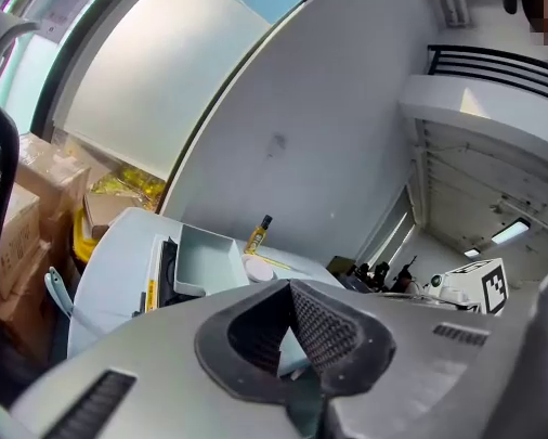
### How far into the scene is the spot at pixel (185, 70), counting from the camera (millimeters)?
The spot at pixel (185, 70) is at a depth of 637 millimeters.

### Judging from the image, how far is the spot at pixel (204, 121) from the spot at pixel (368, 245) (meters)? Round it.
The Euclidean distance from the spot at pixel (204, 121) to the spot at pixel (368, 245) measures 2.32 meters.

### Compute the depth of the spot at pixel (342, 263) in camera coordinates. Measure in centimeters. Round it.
Seen from the camera, the spot at pixel (342, 263) lies at a depth of 192 centimeters.

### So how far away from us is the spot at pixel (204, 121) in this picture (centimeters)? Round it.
The spot at pixel (204, 121) lies at roughly 71 centimeters from the camera.

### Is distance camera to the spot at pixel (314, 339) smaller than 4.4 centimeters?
nope

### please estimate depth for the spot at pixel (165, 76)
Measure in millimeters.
In camera coordinates, the spot at pixel (165, 76) has a depth of 611 millimeters.

